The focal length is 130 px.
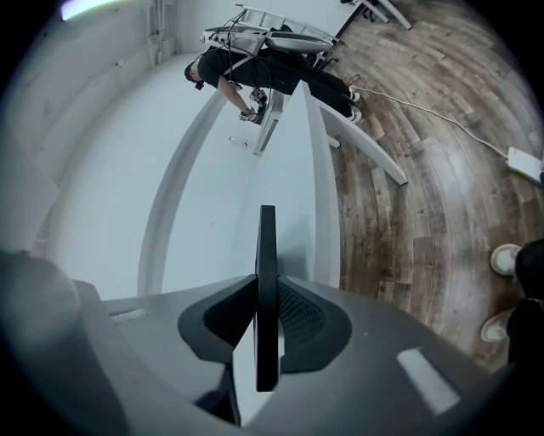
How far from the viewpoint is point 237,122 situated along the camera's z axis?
133.1 centimetres

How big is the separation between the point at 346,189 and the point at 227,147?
1200 millimetres

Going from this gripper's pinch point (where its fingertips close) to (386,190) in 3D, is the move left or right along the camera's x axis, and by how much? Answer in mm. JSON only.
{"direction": "right", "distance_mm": 709}

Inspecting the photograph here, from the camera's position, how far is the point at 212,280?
92.7 centimetres

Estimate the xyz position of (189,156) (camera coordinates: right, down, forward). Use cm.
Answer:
(-78.0, -56.6, 106.8)

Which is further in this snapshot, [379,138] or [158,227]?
[158,227]

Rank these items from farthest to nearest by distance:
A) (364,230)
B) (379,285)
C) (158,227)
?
(158,227) → (364,230) → (379,285)

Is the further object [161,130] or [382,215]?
[161,130]

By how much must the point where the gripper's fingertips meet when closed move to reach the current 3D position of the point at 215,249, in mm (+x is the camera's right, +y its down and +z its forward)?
(-445, 241, 886)

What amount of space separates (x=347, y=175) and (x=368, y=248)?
585 mm

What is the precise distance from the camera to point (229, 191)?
44.80 inches

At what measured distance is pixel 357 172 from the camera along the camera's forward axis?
2.747 ft

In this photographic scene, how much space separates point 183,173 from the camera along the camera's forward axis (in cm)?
101.9

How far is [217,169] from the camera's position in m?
1.14

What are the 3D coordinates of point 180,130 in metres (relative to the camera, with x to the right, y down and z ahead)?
(-0.856, -0.801, 0.949)

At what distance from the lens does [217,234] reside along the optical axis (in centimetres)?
102.3

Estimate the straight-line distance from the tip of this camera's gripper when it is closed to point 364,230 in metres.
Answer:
0.87

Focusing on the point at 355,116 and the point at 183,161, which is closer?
the point at 355,116

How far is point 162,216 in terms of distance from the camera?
0.89 metres

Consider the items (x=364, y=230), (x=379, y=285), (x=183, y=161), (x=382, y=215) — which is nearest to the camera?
(x=379, y=285)

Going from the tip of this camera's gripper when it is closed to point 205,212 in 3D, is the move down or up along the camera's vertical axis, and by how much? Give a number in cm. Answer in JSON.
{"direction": "up", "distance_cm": 7.0}

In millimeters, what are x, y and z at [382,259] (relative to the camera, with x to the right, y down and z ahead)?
(627, 251, 562)

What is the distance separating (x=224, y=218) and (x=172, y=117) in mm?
1203

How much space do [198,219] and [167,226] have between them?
270 millimetres

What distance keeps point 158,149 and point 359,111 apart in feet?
5.79

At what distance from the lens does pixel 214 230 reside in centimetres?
102.3

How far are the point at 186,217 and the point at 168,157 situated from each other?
54.1cm
